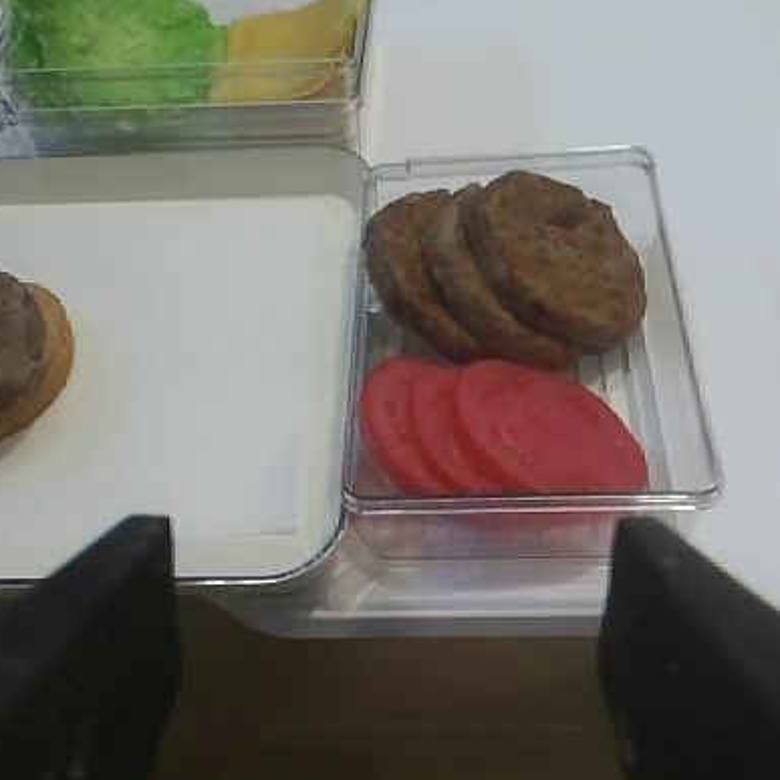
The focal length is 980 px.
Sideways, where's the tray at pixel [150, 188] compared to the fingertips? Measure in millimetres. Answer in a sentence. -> To be in line with the tray at pixel [150, 188], the fingertips should slide 128 millimetres to the left.
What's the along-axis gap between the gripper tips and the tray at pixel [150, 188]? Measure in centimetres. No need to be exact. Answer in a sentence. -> The forward distance from the fingertips along the approach axis to the tray at pixel [150, 188] is 43 centimetres.
